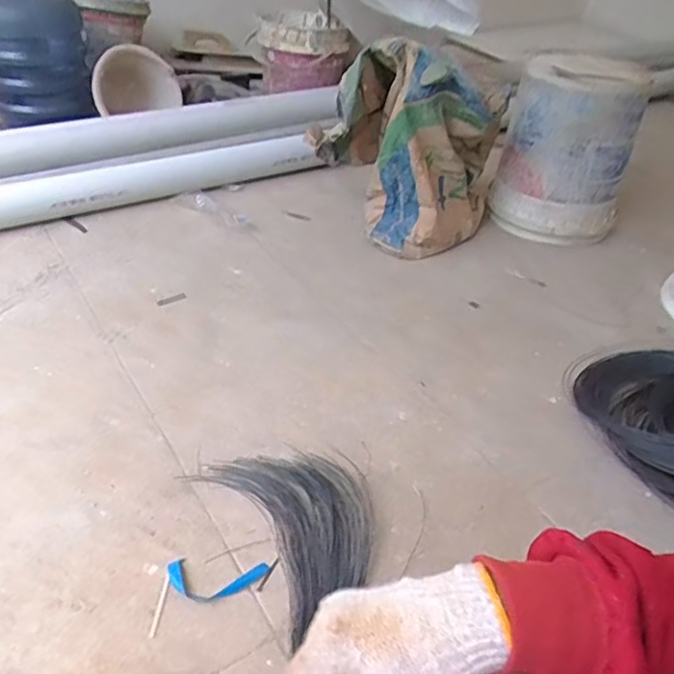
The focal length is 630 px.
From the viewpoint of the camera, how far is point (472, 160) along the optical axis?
1.215 metres

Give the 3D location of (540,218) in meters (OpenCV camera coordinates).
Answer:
(0.443, -0.259, 1.363)

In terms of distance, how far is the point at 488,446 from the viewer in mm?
923

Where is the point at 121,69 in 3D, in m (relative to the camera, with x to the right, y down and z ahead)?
(-0.545, -0.677, 1.576)

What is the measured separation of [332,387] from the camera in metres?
0.987

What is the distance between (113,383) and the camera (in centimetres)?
98.0

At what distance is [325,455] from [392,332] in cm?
27.8

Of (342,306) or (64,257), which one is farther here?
(64,257)

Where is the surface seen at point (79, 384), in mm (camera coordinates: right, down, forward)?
(-399, 74, 970)

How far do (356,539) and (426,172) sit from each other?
2.329 feet

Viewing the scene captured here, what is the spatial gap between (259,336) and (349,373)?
7.23 inches

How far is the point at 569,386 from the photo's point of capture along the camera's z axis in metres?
1.088

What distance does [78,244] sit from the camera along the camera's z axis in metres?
1.252

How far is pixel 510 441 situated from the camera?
928 millimetres

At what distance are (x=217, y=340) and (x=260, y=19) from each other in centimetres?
109.7

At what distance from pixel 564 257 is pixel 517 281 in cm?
26.3

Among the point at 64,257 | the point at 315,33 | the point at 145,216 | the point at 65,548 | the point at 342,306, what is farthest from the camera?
the point at 315,33

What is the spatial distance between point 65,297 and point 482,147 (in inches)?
32.54

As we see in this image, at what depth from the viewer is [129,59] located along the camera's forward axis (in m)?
1.568

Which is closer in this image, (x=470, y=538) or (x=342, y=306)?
(x=470, y=538)

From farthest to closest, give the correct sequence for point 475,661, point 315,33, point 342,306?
point 315,33 → point 342,306 → point 475,661

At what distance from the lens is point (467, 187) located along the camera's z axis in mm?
1260

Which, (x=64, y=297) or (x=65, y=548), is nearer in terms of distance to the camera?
(x=65, y=548)
